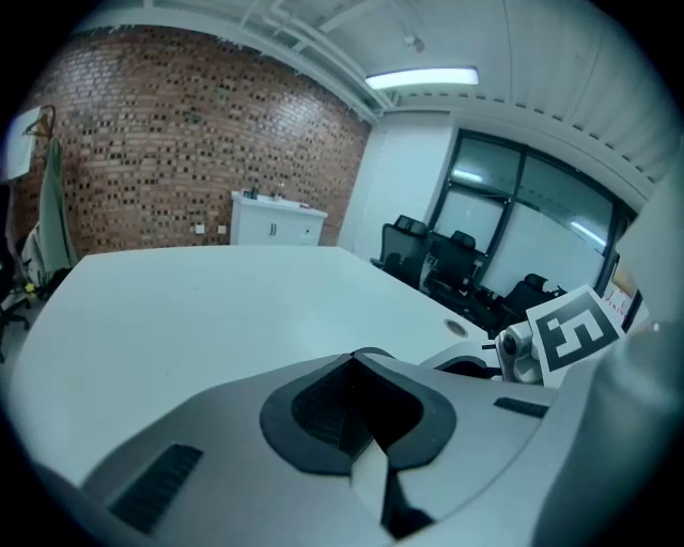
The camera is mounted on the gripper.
Query: How far does the camera sit from the spot at pixel 306,197?
A. 3.9 meters B. 0.6 meters C. 2.0 meters D. 1.1 meters
Result: C.
Query: How far does the camera sit from the spot at pixel 212,243?
A. 1.5 meters B. 0.7 meters
Result: A.
Query: How far does the camera sit from the spot at pixel 471,294?
A. 0.7 meters B. 1.1 meters C. 1.7 meters
Result: C.
